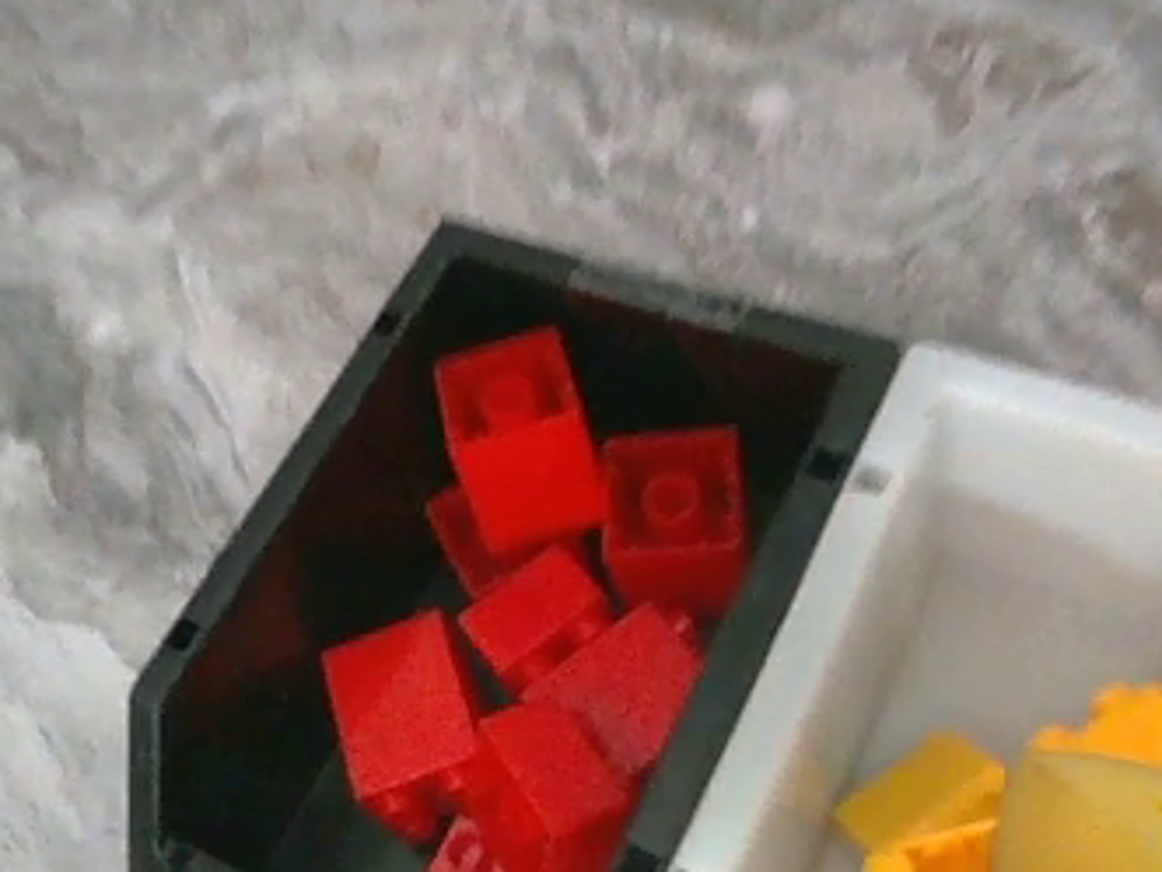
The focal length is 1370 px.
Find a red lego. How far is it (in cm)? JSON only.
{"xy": [523, 450], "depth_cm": 32.6}
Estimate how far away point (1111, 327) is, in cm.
36.5
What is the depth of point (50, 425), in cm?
46.0
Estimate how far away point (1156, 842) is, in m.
0.075
